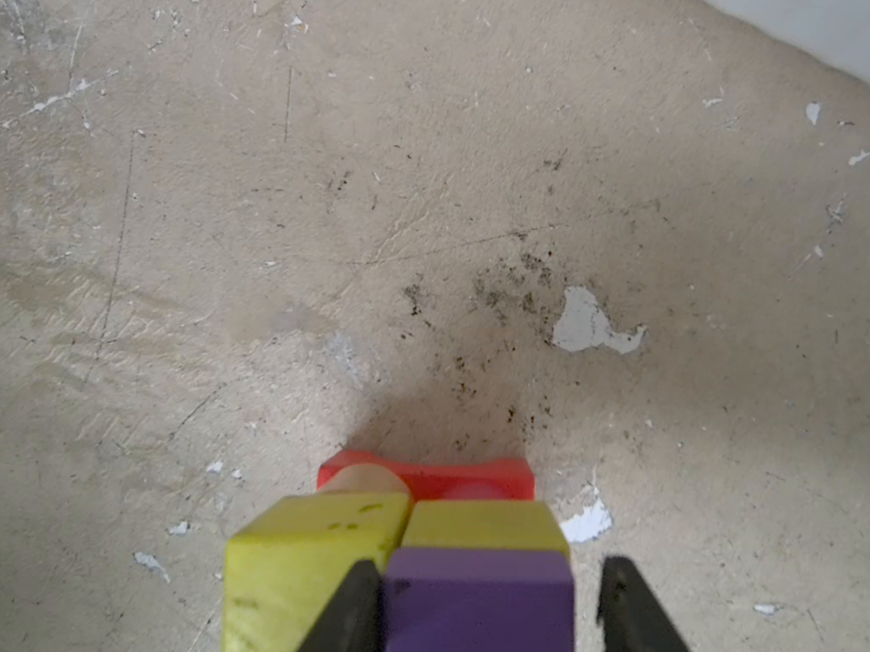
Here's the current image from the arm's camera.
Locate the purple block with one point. <479, 644>
